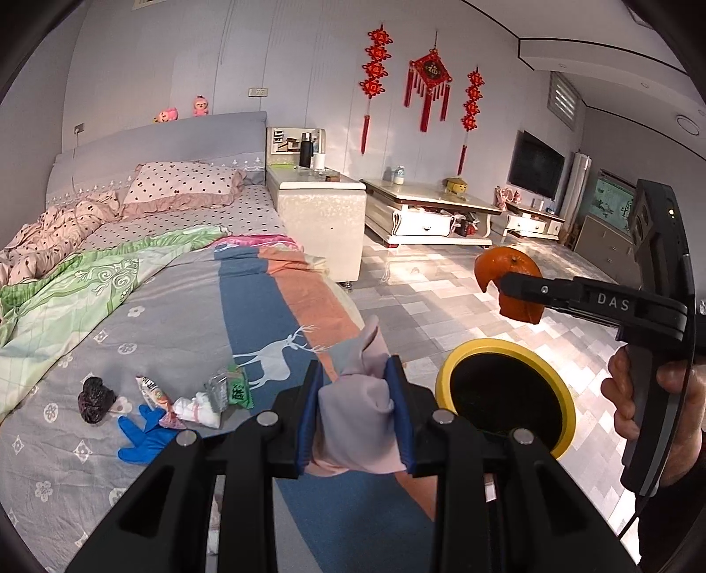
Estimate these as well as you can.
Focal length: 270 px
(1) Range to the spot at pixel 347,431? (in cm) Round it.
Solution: 9 cm.
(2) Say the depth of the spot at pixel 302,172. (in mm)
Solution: 1469 mm.
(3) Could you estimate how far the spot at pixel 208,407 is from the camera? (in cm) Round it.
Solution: 31 cm.
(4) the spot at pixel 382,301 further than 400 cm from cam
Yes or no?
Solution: No.
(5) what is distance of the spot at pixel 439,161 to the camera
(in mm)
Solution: 2588 mm.
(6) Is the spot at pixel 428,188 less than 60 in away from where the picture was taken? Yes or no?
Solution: No.
